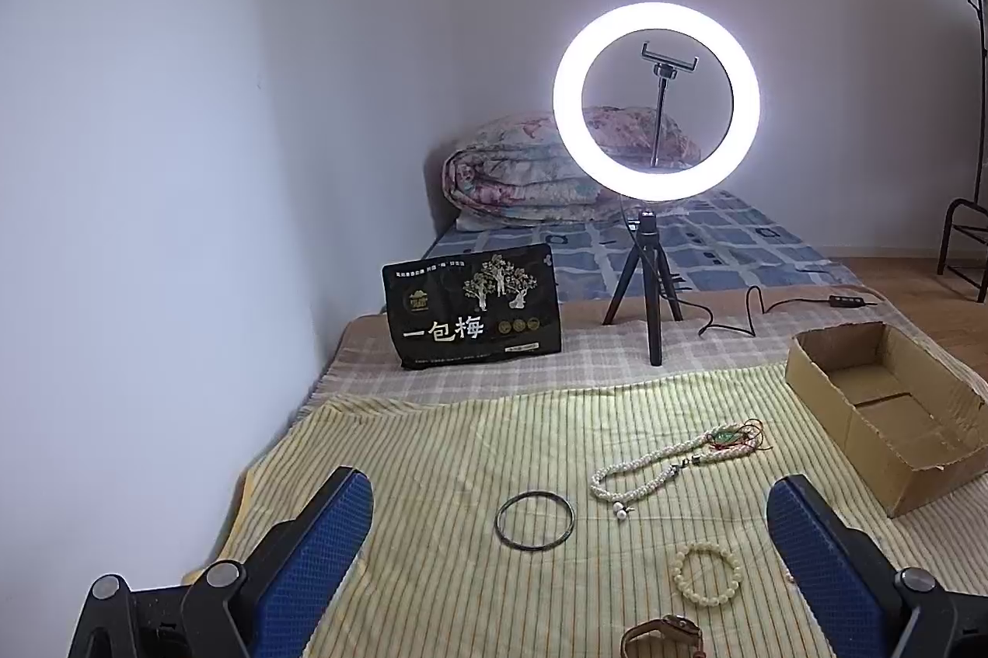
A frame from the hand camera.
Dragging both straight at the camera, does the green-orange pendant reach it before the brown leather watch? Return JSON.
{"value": "no"}
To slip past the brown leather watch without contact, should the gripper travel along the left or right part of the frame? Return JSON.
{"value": "left"}
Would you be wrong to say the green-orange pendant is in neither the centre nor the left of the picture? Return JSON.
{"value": "no"}
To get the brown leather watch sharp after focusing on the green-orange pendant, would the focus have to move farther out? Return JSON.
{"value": "no"}
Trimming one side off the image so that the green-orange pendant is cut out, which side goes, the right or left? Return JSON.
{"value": "right"}
